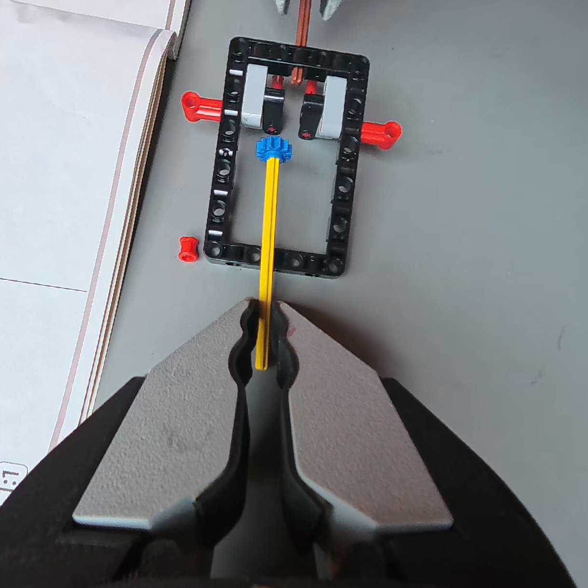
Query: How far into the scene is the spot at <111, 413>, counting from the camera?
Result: about 8.0 cm
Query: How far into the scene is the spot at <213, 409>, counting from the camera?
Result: about 8.3 cm
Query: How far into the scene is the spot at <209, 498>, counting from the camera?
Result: about 6.3 cm
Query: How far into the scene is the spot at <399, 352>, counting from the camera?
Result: about 15.8 cm
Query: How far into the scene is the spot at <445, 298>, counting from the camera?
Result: about 16.9 cm
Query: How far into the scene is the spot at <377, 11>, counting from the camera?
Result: about 22.1 cm
